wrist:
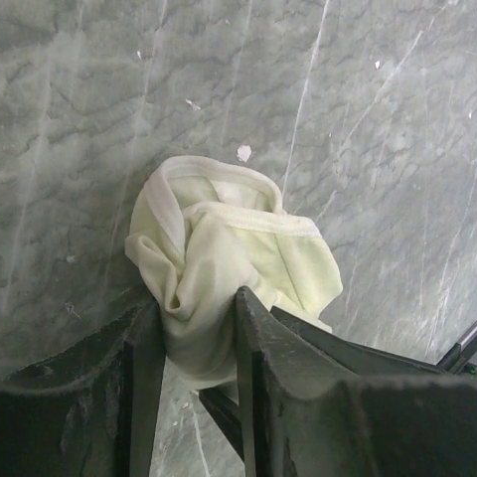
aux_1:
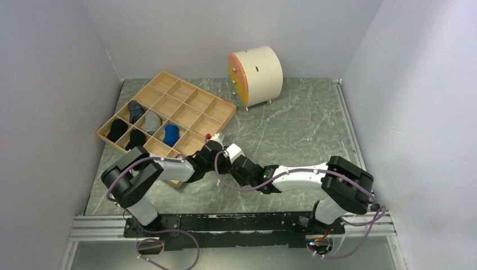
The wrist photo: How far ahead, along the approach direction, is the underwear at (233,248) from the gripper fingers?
0.7 centimetres
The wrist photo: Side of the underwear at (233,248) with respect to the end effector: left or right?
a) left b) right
b
